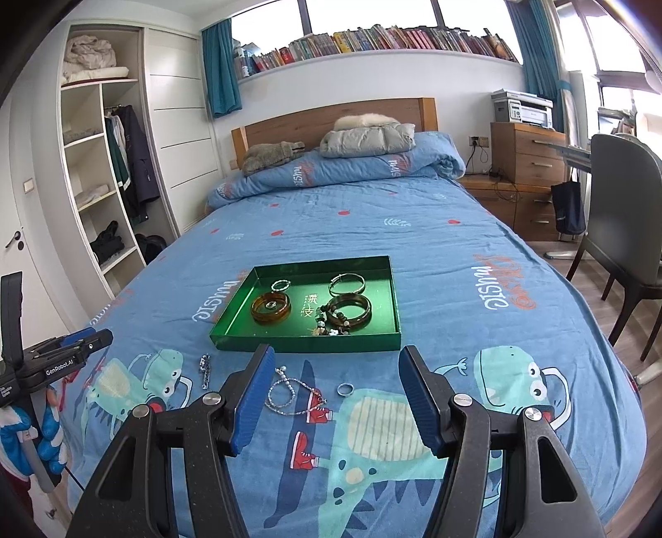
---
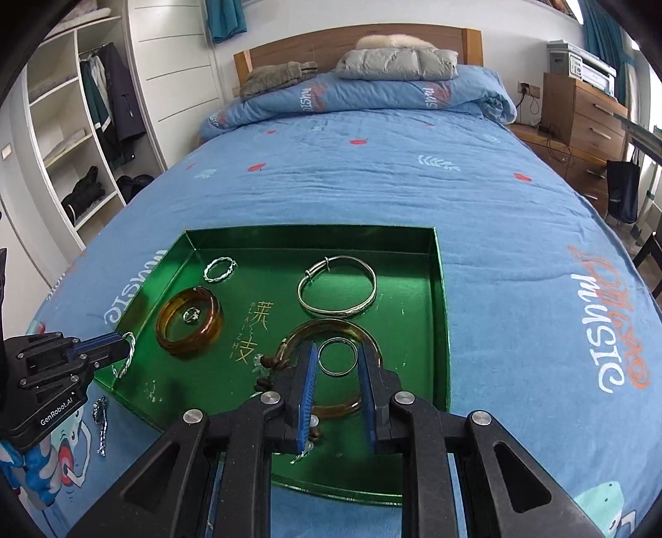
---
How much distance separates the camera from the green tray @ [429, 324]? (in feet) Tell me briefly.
Roughly 0.6 feet.

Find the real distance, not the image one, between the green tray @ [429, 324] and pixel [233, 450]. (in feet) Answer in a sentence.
My estimate is 0.6 feet.

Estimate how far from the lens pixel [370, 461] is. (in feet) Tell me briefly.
0.4 feet or so.

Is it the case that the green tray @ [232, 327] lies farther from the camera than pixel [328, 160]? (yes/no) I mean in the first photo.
no

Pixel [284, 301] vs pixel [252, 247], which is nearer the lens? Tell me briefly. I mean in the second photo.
Going with pixel [284, 301].

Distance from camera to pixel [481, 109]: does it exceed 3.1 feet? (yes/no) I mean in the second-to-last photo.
yes

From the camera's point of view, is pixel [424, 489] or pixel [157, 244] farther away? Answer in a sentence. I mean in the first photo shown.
It's pixel [157, 244].

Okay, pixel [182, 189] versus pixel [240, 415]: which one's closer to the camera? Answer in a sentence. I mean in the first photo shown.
Pixel [240, 415] is nearer.

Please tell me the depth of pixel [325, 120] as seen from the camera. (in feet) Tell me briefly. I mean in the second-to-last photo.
Around 5.2 feet.

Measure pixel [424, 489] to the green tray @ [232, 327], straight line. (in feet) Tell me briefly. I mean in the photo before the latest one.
~1.3 feet

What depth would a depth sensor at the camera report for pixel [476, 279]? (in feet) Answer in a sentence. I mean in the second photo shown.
I'd estimate 0.7 feet.

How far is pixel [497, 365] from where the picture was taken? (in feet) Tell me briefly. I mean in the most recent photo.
Roughly 0.5 feet.

